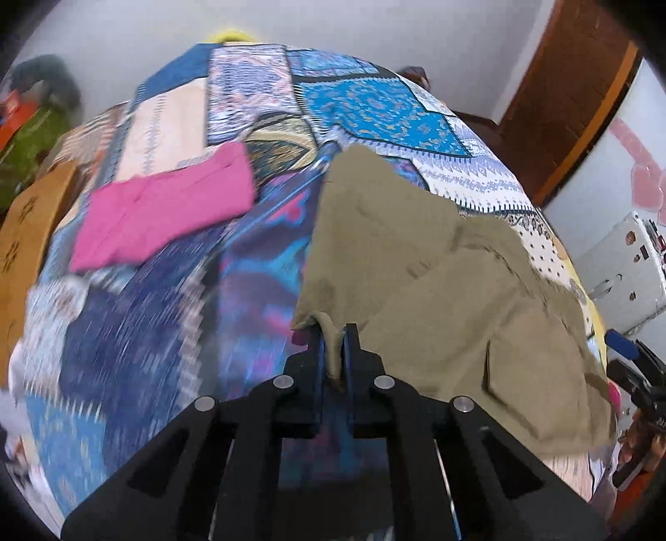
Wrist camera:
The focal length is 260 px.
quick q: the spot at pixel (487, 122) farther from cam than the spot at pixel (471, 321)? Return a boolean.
True
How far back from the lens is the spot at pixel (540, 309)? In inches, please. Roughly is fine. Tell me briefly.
Roughly 7 inches.
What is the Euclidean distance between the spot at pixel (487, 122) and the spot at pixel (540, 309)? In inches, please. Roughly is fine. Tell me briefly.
Somewhere around 93 inches.
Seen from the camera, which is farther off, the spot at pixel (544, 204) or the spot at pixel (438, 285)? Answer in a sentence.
It's the spot at pixel (544, 204).
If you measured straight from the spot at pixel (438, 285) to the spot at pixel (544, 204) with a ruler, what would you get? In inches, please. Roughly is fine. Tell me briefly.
Around 57 inches, point to point.
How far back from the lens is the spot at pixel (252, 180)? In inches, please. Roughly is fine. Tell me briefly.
Looks like 10 inches.
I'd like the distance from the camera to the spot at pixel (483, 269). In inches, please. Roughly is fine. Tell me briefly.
About 7 inches.
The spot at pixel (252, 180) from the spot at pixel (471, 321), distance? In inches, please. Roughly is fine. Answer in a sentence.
I'd say 9 inches.
